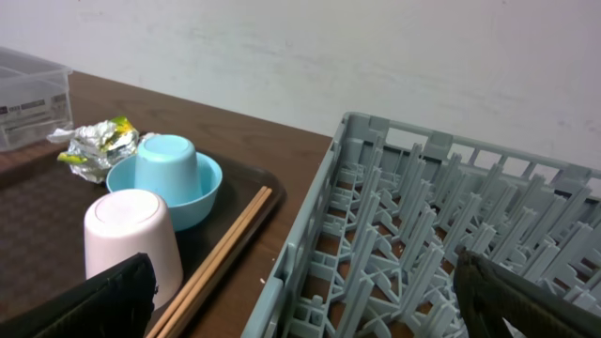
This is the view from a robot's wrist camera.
**Question:** Suppose the upside-down white cup at (131, 238) gets bumped leftward in the photo. Does that move it toward the centre?
[1] no
[2] yes
**Answer:** [1]

**Question:** Discarding the one that sits lower in the picture, which of the light-blue cup at (168, 168) or the upside-down white cup at (131, 238) is kept?
[1] the light-blue cup
[2] the upside-down white cup
**Answer:** [1]

